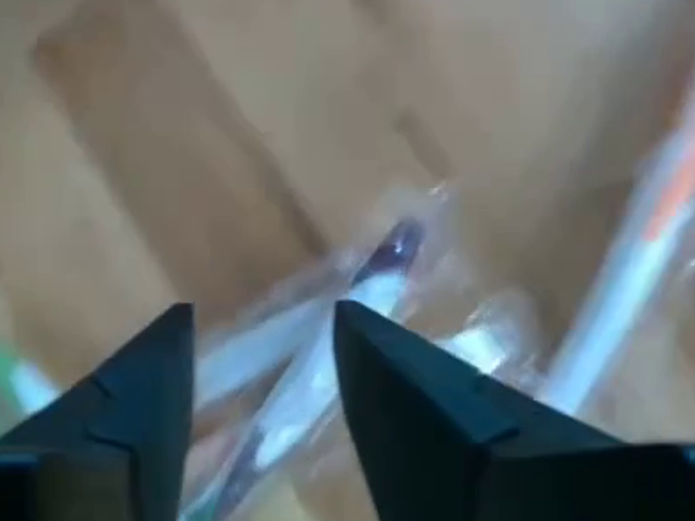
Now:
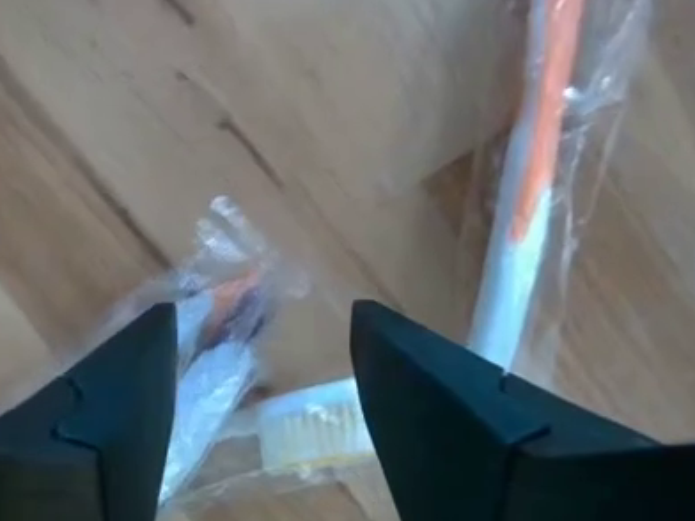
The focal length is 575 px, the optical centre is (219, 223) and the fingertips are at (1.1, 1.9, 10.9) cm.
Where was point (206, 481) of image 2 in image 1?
[310, 455]
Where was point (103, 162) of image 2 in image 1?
[276, 143]
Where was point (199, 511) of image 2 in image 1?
[303, 484]
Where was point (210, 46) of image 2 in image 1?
[399, 44]
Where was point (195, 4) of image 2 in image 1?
[391, 4]
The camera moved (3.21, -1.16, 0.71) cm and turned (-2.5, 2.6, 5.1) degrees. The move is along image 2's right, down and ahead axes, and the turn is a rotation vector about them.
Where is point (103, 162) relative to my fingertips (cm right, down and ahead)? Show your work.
Same point in image 1: (276, 143)
Lens distortion: small
With the camera's turn undone = (276, 143) rotated by (2.5, -2.6, -5.1) degrees = (242, 114)
Shift in x = 242 - 103 = 139 px
Pixels from centre = 242 - 219 = 23 px
Depth = (focal length * move right - pixels from centre * move ahead) / shift = (575 * 3.21 - 23 * 0.71) / 139 = (1845.75 - 16.33) / 139 = 1829.42 / 139 = 13.2 cm
Right of the camera = (x - centre x) * depth / focal length = (103 - 219) * 13.2 / 575 = -2.7 cm
Down from the camera = (y - centre y) * depth / focal length = (162 - 223) * 13.2 / 575 = -1.4 cm
From the fingertips = (right, down, depth) - fingertips = (-2.7, -1.4, 13.2) - (1.1, 1.9, 10.9) = (-3.8, -3.3, 2.3) cm
Would closing now pinch that exact spot? no
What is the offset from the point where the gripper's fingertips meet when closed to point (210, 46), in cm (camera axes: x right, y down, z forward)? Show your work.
Same point in image 1: (399, 44)
Lens distortion: small
With the camera's turn undone = (399, 44) rotated by (2.5, -2.6, -5.1) degrees = (356, 4)
Shift in x = 356 - 210 = 146 px
Pixels from centre = 356 - 219 = 137 px
Depth = (focal length * move right - pixels from centre * move ahead) / shift = (575 * 3.21 - 137 * 0.71) / 146 = (1845.75 - 97.27) / 146 = 1748.48 / 146 = 12.0 cm
Right of the camera = (x - centre x) * depth / focal length = (210 - 219) * 12.0 / 575 = -0.2 cm
Down from the camera = (y - centre y) * depth / focal length = (46 - 223) * 12.0 / 575 = -3.7 cm
From the fingertips = (right, down, depth) - fingertips = (-0.2, -3.7, 12.0) - (1.1, 1.9, 10.9) = (-1.3, -5.6, 1.1) cm
Would closing now pinch that exact spot? no
